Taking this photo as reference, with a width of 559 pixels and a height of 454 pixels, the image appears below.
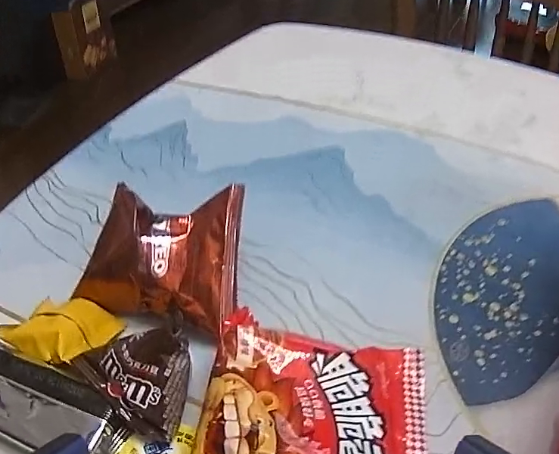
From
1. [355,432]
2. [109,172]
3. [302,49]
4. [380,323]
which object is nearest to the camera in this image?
[355,432]

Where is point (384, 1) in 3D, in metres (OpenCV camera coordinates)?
(0.562, -1.238, 2.869)

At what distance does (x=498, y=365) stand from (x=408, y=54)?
14.97 inches

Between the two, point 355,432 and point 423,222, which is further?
point 423,222

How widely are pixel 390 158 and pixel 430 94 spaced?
0.384 ft

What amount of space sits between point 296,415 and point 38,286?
0.200m

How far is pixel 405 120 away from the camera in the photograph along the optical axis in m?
0.458

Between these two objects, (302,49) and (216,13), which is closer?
(302,49)

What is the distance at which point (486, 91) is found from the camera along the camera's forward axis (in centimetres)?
49.7

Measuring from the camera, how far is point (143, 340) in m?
0.242

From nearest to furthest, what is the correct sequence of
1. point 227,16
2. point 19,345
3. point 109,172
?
point 19,345, point 109,172, point 227,16

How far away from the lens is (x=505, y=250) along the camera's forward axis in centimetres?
34.1

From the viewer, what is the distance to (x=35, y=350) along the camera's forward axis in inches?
10.51

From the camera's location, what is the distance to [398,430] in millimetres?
235

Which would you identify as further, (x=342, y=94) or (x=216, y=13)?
(x=216, y=13)

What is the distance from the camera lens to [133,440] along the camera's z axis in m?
0.242

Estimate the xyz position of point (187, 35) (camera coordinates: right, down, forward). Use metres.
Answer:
(-0.425, -0.903, 2.518)

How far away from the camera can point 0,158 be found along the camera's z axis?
6.039 ft

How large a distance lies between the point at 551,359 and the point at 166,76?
2.116m

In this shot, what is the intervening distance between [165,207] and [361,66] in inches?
10.24

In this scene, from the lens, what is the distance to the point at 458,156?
42.0cm

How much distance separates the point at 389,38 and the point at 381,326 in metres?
0.394

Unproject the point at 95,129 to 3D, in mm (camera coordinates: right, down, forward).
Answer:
(-651, -363, 1929)
